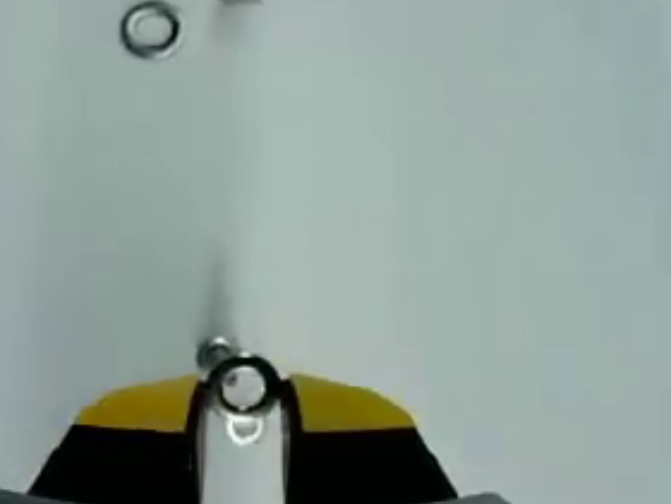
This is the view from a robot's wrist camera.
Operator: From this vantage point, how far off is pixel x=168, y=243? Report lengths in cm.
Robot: 23.9
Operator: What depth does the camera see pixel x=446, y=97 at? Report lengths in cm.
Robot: 29.0
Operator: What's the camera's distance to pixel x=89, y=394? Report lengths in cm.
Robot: 22.2
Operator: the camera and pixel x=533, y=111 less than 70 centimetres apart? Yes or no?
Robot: yes
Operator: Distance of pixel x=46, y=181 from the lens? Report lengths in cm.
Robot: 22.4
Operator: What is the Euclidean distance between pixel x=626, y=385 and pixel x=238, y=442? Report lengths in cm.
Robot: 26.7
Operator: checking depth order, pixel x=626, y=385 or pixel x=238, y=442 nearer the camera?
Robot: pixel x=238, y=442
